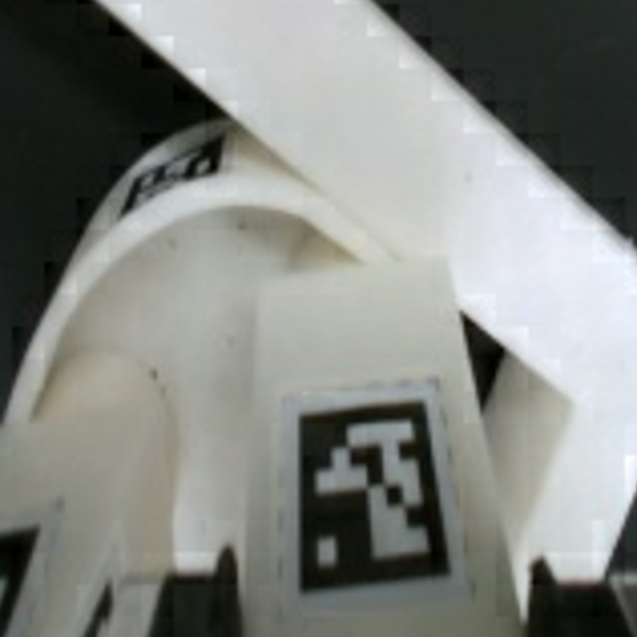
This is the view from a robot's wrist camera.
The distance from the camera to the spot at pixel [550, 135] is 0.15m.
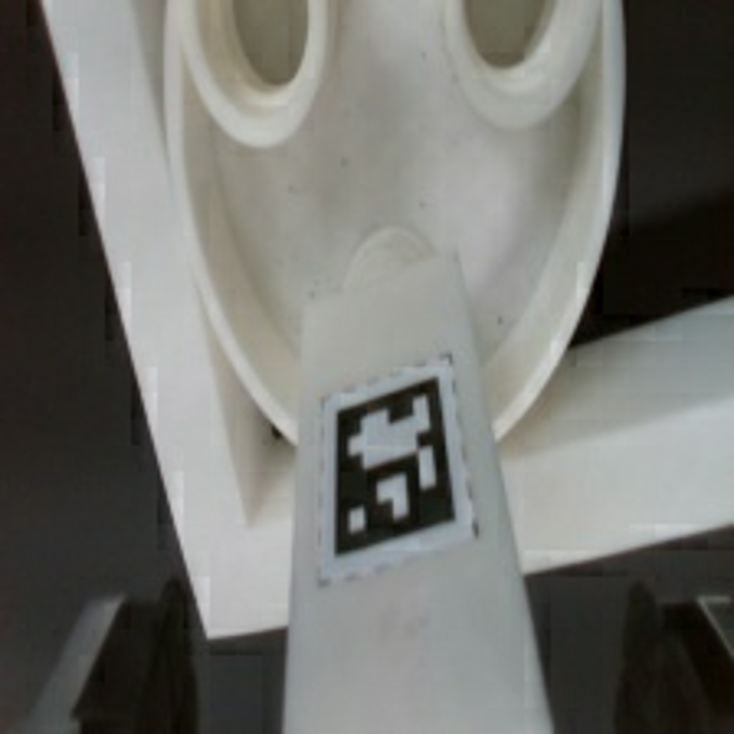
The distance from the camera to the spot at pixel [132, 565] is 0.19m.
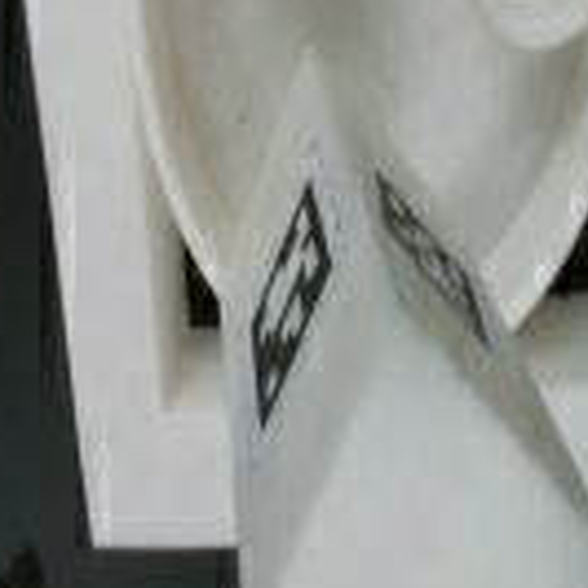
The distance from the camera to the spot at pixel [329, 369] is 0.10m.
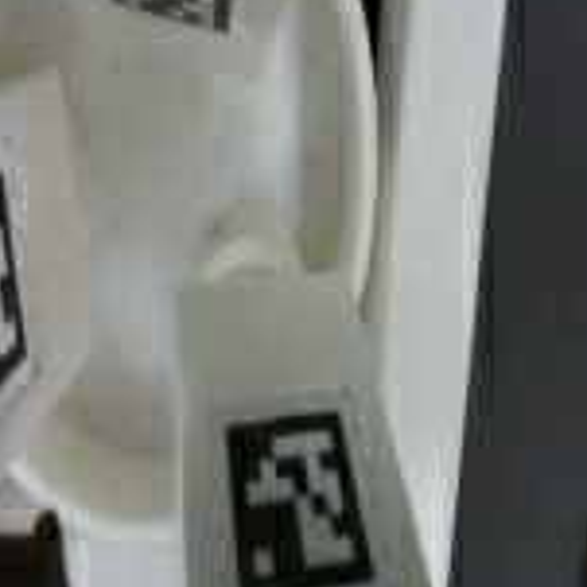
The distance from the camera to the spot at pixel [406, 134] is 0.14m.
